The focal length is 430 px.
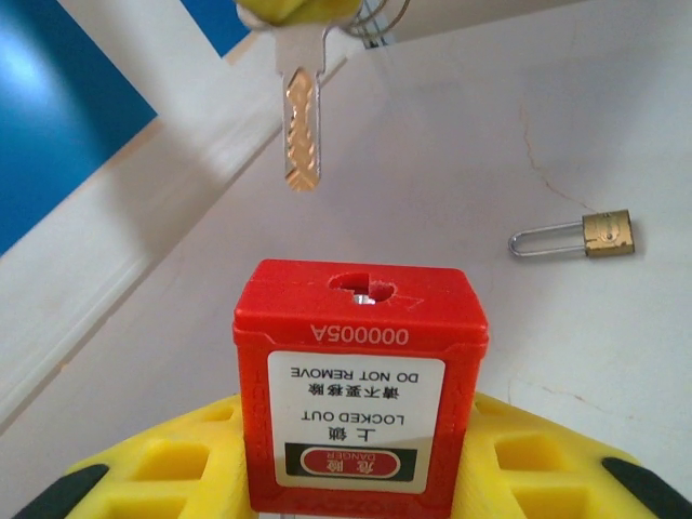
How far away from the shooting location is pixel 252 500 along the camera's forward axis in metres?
0.074

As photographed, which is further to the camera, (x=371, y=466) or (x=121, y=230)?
(x=121, y=230)

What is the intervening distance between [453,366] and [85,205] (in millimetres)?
568

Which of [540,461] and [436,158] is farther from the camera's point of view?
[436,158]

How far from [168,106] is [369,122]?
10.59 inches

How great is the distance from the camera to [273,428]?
0.069m

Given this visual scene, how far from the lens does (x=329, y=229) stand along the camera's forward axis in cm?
42.4

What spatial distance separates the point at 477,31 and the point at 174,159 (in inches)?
17.28

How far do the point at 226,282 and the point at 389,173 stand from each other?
206 millimetres

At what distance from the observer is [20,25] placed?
17.60 inches

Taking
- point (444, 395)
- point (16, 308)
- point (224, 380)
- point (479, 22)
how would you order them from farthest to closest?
point (479, 22), point (16, 308), point (224, 380), point (444, 395)

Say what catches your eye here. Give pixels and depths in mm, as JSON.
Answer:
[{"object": "small brass padlock", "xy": [589, 235], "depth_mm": 263}, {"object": "pale table", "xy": [563, 130], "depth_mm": 352}, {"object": "silver key", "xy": [300, 130], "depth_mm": 83}, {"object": "red safety padlock", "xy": [362, 390], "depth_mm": 66}]

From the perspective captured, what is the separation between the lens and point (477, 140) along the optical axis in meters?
0.402

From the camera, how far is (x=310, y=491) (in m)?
0.074

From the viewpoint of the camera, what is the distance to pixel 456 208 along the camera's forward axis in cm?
35.4

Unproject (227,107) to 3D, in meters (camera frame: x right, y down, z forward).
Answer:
(-0.173, -0.220, 0.617)

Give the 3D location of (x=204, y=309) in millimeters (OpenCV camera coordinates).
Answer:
(-147, 53, 439)

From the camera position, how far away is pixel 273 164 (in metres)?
0.590
